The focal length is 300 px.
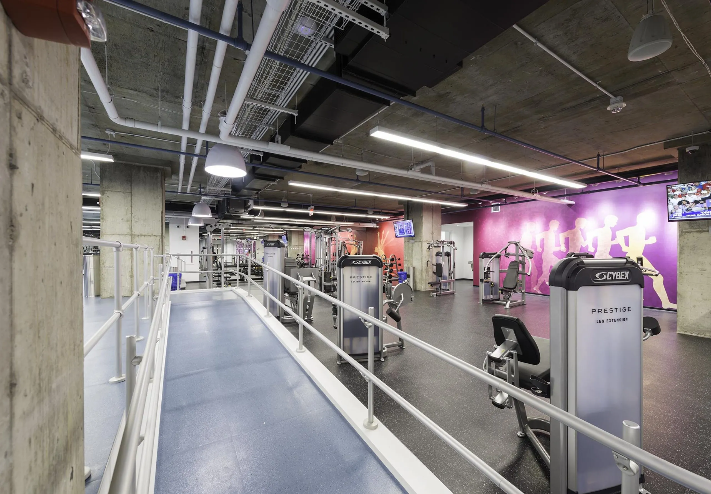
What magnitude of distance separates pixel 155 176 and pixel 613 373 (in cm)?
946

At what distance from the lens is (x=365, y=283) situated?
14.4ft

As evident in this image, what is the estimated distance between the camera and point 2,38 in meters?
0.52

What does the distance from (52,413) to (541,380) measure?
7.73 feet

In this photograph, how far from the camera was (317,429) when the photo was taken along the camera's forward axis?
2117mm

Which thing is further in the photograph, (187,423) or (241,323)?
(241,323)

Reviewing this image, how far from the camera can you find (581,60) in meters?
3.45

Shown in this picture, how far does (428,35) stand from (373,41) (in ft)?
1.50

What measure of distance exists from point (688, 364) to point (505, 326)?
13.5 ft

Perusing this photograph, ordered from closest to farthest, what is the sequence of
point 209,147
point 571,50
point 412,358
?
point 571,50
point 412,358
point 209,147

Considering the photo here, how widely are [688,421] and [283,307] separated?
165 inches

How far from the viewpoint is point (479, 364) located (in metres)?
4.09

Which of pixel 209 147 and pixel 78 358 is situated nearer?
pixel 78 358

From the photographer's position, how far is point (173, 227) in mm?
15367

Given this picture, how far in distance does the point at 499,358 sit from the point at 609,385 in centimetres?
60

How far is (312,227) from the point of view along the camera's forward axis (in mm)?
20312

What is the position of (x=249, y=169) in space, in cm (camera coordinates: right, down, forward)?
(-244, -178, 687)

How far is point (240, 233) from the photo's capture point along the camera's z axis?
26328mm

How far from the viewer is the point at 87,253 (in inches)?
304

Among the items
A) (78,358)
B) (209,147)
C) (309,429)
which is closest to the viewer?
(78,358)

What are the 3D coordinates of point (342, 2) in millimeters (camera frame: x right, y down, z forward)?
(-105, -2035, 2486)

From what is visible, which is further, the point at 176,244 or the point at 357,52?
the point at 176,244

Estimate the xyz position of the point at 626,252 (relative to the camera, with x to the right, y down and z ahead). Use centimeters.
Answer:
(764, 17, 843)
